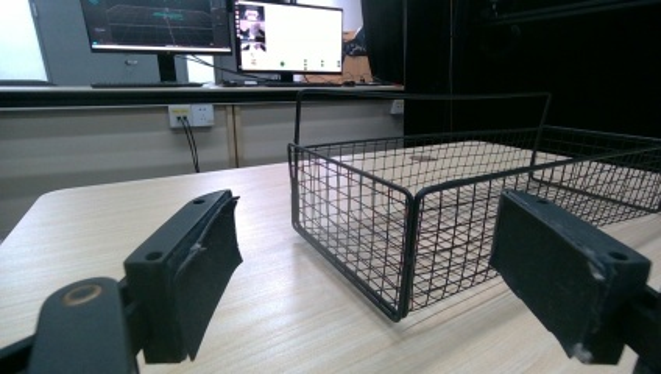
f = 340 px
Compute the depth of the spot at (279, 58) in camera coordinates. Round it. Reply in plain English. The camera is separated from the spot at (279, 58) by 1.1m.
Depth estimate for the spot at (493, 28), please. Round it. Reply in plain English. Relative to the camera, the spot at (493, 28) sits at a depth of 1.0m.
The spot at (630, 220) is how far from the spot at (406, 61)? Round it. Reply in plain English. The spot at (630, 220) lies at a distance from the spot at (406, 61) of about 1.1m.
